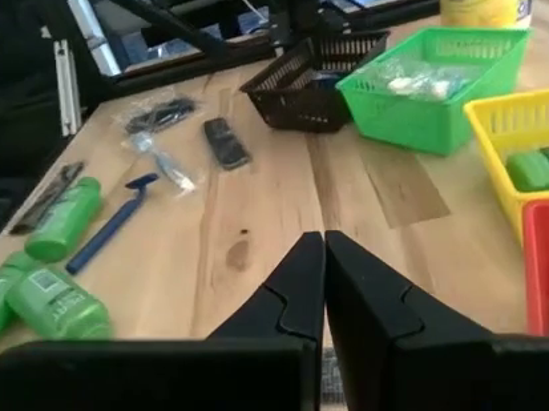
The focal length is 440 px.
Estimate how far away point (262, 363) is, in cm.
3.5
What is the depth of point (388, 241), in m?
0.289
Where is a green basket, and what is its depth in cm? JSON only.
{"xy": [426, 125], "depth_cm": 33.7}
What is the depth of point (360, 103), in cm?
37.1
